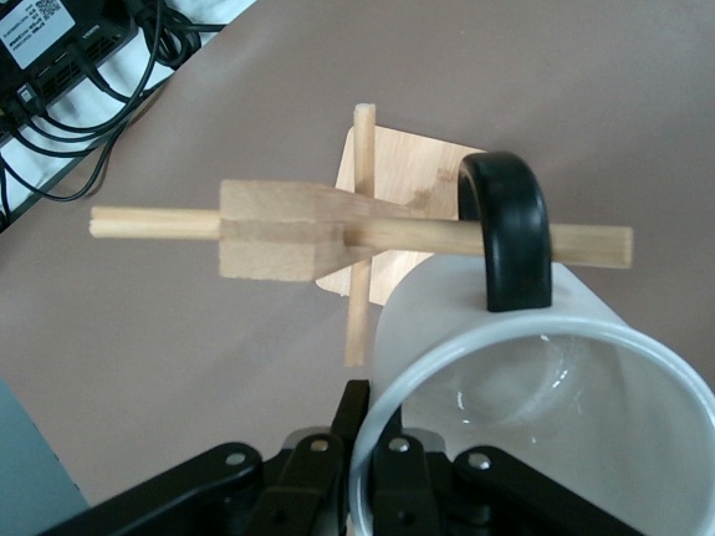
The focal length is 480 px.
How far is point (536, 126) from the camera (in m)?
0.439
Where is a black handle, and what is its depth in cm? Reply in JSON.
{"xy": [501, 197], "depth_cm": 11.8}
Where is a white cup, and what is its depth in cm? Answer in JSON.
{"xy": [556, 386], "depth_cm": 19.8}
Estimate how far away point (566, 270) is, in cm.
16.3
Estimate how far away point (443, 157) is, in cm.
44.1
